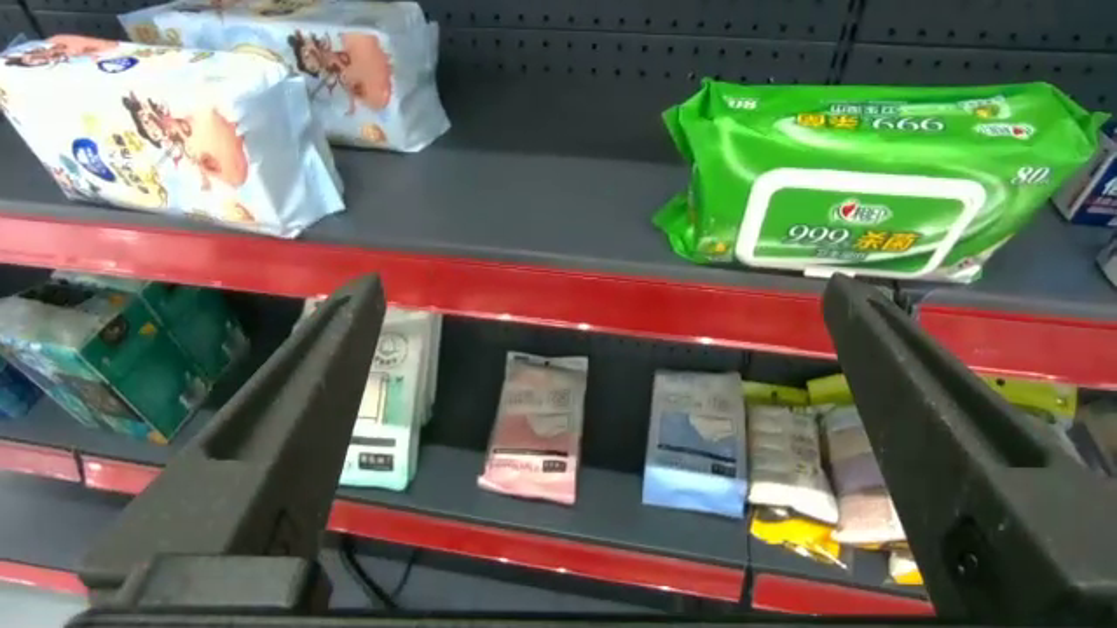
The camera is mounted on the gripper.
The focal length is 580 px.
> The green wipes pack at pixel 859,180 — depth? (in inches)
11.1 in.
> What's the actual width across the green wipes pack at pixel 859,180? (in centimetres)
10.1 cm.
